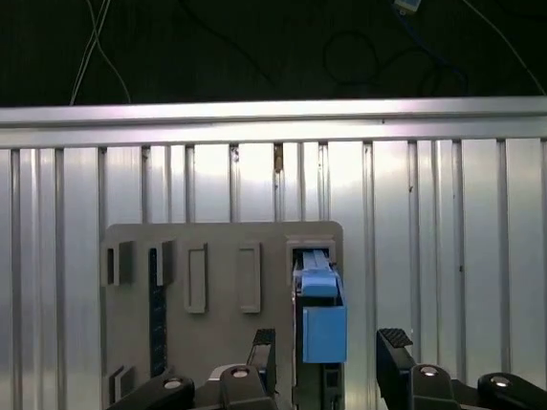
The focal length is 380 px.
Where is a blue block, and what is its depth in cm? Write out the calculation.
Location: (323, 328)
Edge pixels: (324, 307), (324, 362)
Span in the image = 362 - 307 = 55 px
True span: about 2.6 cm
Distance = focal length * true span / span in the image = 380 * 2.6 / 55 = 18.0 cm
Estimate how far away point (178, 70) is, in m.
1.186
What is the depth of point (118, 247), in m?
0.310
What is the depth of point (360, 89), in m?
1.174
